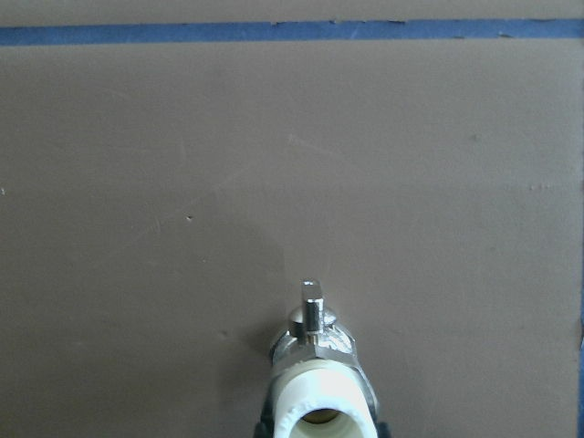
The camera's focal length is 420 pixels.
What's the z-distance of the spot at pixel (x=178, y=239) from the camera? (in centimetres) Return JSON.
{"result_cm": 22.7}
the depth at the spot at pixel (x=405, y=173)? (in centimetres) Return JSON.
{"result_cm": 22.4}
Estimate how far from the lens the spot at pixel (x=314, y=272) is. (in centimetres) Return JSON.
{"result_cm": 22.7}
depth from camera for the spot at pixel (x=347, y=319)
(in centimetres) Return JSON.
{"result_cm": 22.7}
